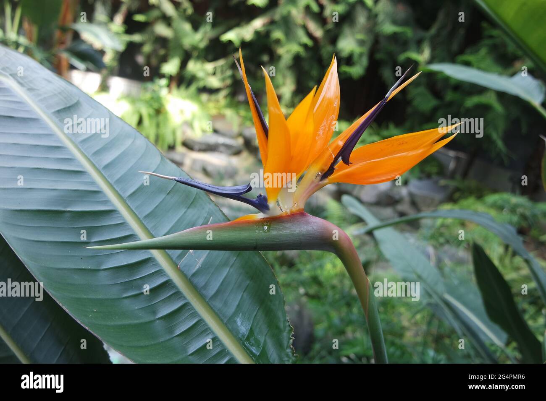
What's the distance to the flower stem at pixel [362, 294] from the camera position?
31.3 centimetres
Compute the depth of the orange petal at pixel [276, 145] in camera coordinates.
29.7 centimetres
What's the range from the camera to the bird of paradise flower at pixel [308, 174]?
32.8 centimetres
